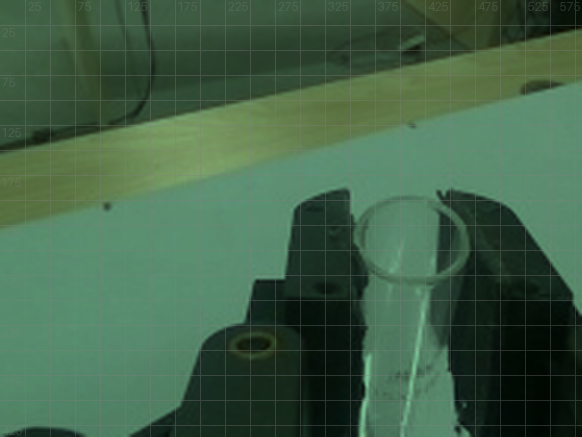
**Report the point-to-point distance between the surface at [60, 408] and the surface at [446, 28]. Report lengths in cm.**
My estimate is 198.5 centimeters.

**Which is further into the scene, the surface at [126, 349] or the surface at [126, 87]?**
I'd go with the surface at [126, 87].

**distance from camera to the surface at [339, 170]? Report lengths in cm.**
Roughly 38.4 centimeters.

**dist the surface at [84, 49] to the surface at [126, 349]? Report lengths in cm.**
Roughly 141.5 centimeters.

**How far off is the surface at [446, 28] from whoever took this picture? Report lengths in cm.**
About 203.1 centimeters.

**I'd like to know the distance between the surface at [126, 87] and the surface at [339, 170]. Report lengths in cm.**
Looks like 146.7 centimeters.

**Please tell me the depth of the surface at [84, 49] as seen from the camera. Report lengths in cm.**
155.8 centimeters or so.

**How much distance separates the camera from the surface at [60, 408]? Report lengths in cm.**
The camera is 26.0 centimeters from the surface at [60, 408].

